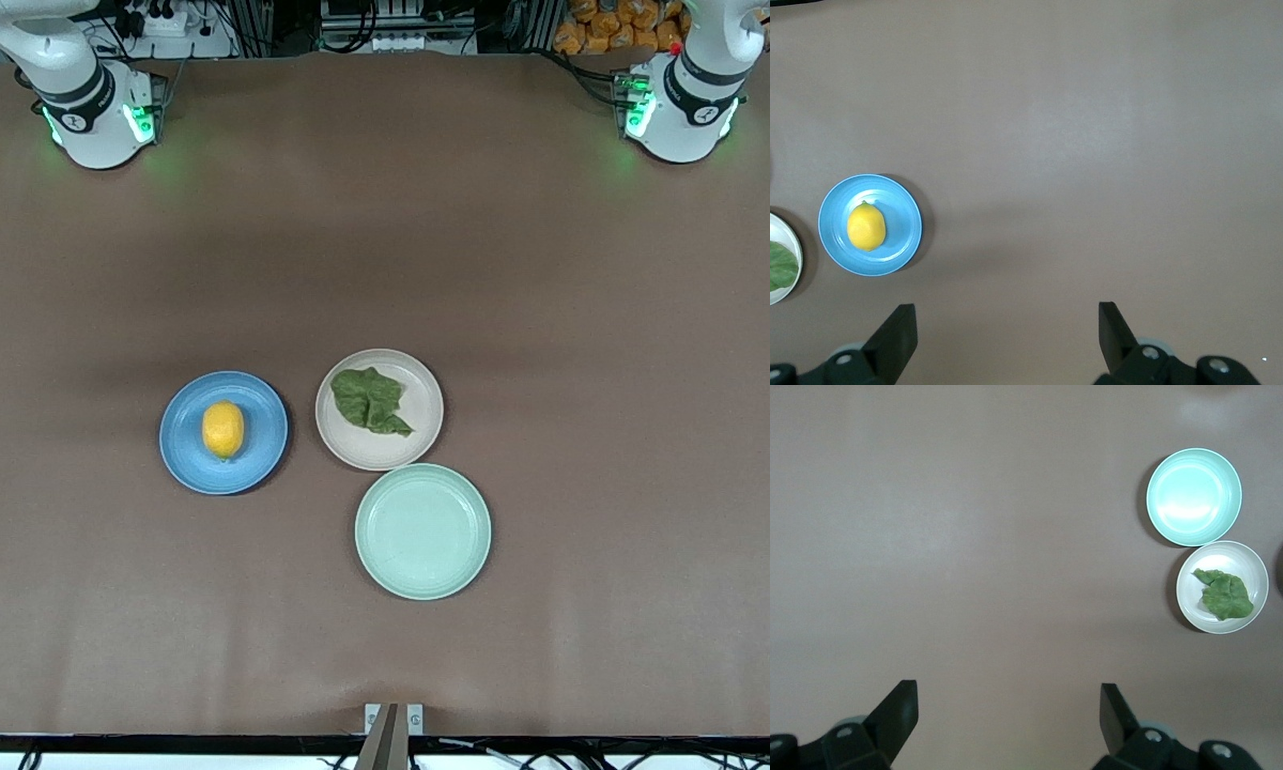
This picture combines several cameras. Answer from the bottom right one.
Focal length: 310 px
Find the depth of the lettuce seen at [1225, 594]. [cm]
65.7 cm
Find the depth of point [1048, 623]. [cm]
67.5 cm
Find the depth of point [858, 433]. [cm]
63.5 cm
